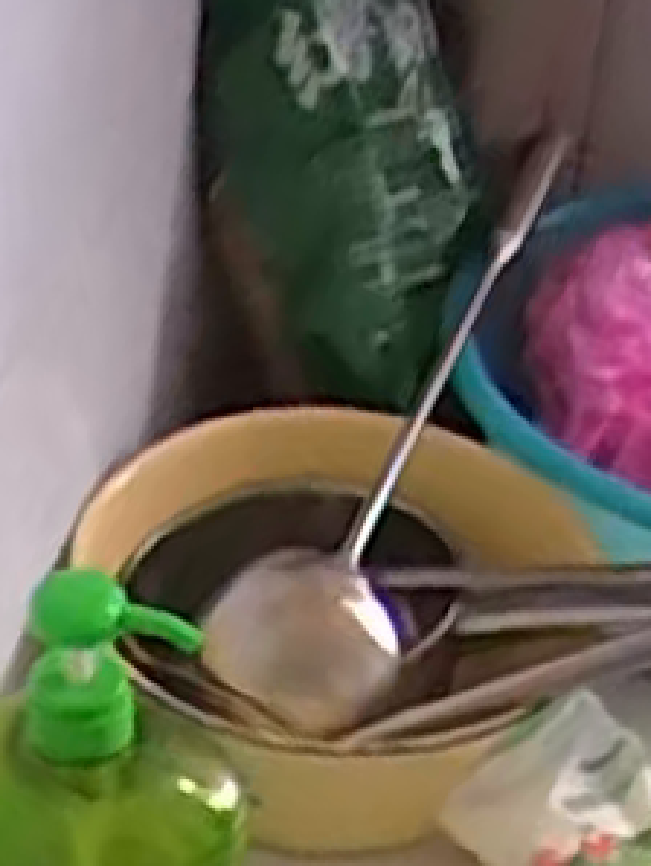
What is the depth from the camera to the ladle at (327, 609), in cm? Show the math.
Edges: (566, 152), (202, 671)
Actual span parallel to the image plane ~ 30.5 cm
Span in the image = sqrt((566 - 202)**2 + (671 - 152)**2) = 634 px
Focal length ~ 1920 px
Distance = focal length * actual span / span in the image = 1920 * 30.5 / 634 = 92.4 cm
